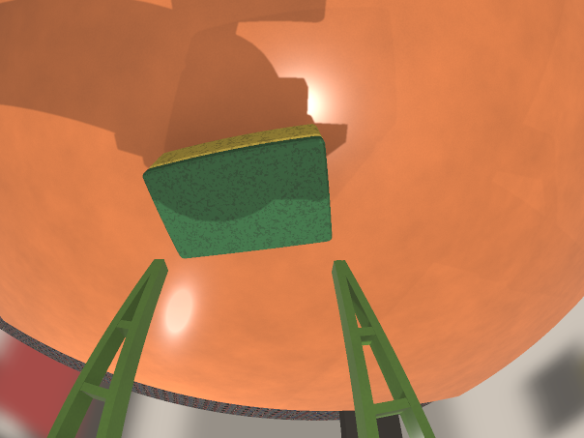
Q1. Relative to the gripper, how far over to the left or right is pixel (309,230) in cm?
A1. Around 2.8 centimeters to the right.

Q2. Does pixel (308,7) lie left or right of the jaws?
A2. Right!

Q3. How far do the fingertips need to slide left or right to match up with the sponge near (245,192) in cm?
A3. It comes to 0.4 centimeters to the left.

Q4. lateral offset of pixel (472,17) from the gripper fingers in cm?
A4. Probably 11.7 centimeters to the right.

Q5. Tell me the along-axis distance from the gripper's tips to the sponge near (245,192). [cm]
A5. I'd say 4.0 centimeters.

